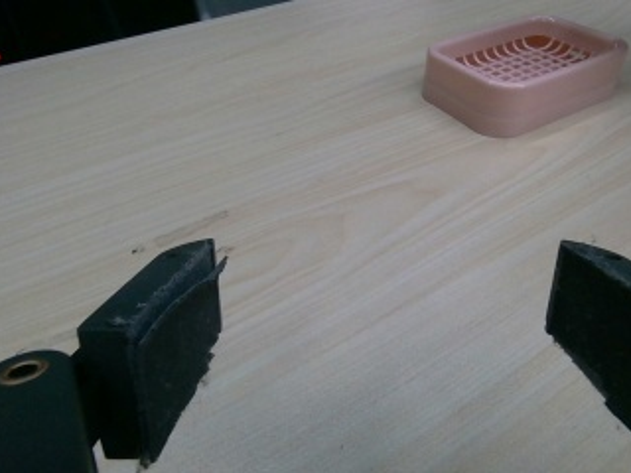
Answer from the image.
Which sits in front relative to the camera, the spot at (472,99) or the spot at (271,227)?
spot at (271,227)
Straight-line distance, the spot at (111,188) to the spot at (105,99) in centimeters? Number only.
12.2
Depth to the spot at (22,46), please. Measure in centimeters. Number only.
103.5
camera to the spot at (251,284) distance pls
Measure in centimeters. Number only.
20.0
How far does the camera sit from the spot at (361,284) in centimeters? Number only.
19.3
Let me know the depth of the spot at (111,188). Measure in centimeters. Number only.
26.0
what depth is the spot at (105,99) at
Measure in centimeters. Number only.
34.3
